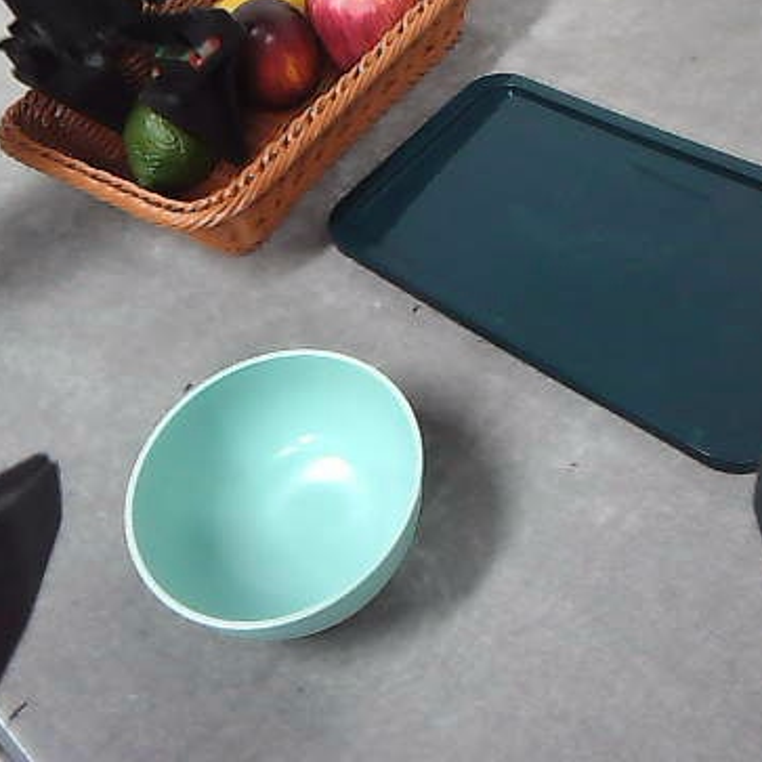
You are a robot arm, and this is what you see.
### Which is nearer the gripper, the dark green rectangular plastic tray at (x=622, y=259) or the pale teal ceramic bowl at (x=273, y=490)?
pale teal ceramic bowl

